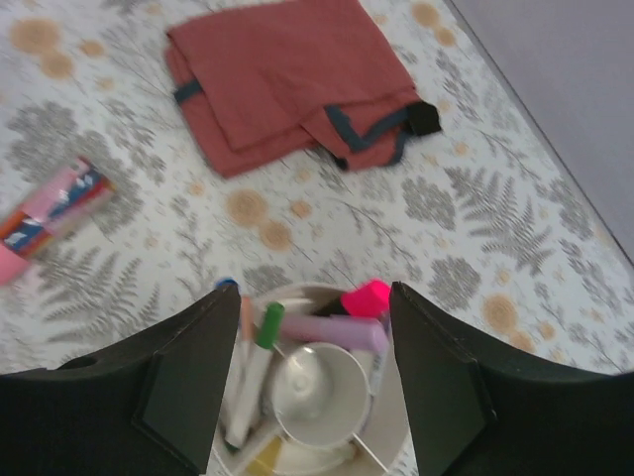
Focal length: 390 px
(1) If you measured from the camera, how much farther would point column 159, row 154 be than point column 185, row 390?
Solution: 11.5 in
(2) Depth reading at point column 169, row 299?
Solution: 13.8 in
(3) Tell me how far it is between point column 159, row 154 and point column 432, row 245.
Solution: 11.6 in
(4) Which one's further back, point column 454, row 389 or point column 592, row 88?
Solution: point column 592, row 88
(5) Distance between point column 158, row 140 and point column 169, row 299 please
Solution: 6.3 in
